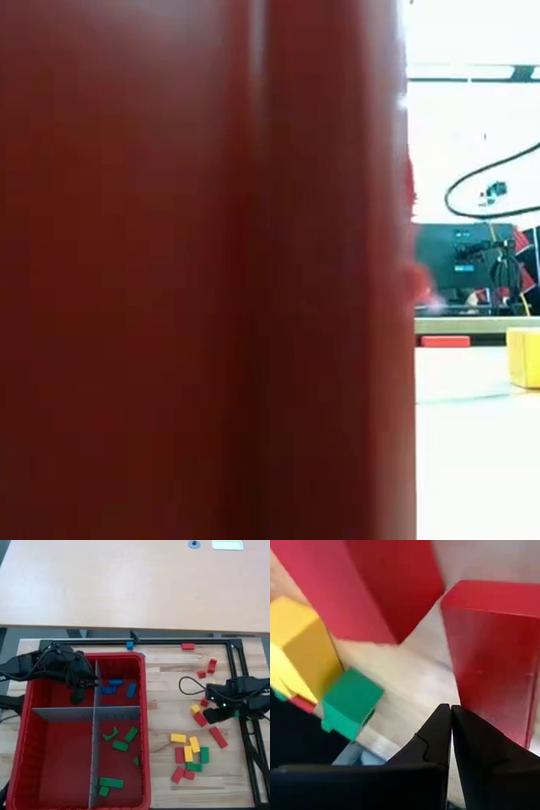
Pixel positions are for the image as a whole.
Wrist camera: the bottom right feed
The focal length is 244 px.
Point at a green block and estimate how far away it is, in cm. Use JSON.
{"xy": [350, 702], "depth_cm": 16.4}
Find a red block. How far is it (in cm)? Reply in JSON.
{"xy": [498, 652], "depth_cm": 7.4}
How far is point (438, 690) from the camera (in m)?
0.14
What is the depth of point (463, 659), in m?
0.09
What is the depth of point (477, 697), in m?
0.10
